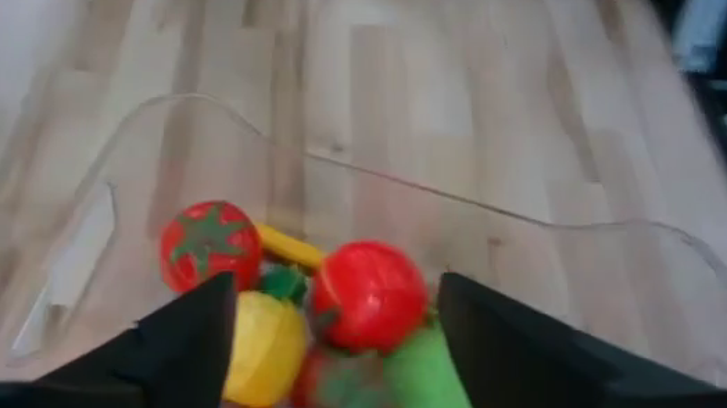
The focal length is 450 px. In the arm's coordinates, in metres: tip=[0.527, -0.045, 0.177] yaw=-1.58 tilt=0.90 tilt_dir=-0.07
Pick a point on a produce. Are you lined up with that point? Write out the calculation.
Produce: at (271, 324)
Where the gripper would land, going straight down: (301, 387)
Gap right in the picture: about -0.015 m
Gap up in the picture: about 0.026 m
Picture right, in the arm's axes = (cos(yaw), sin(yaw)) = (cos(-1.58), sin(-1.58)) = (-0.009, -1.000)
Picture up, in the arm's axes = (-sin(yaw), cos(yaw)) = (1.000, -0.009)
Move = gap right * picture right + gap up * picture up = -0.015 * (-0.009, -1.000) + 0.026 * (1.000, -0.009) = (0.026, 0.015) m
Goal = tip + move = (0.527, -0.045) + (0.026, 0.015) = (0.553, -0.030) m
Distance to move = sqrt(0.026^2 + 0.015^2) = 0.030 m
Lined up (within 0.02 m)? 0.030 >= 0.02, so no
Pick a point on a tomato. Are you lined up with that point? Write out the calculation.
Tomato: at (208, 236)
Where the gripper would land, going straight down: (301, 387)
Gap right in the picture: about -0.049 m
Gap up in the picture: about 0.069 m
Picture right, in the arm's axes = (cos(yaw), sin(yaw)) = (cos(-1.58), sin(-1.58)) = (-0.009, -1.000)
Picture up, in the arm's axes = (-sin(yaw), cos(yaw)) = (1.000, -0.009)
Move = gap right * picture right + gap up * picture up = -0.049 * (-0.009, -1.000) + 0.069 * (1.000, -0.009) = (0.069, 0.048) m
Goal = tip + move = (0.527, -0.045) + (0.069, 0.048) = (0.596, 0.003) m
Distance to move = sqrt(0.069^2 + 0.048^2) = 0.084 m
Lined up (within 0.02 m)? 0.084 >= 0.02, so no
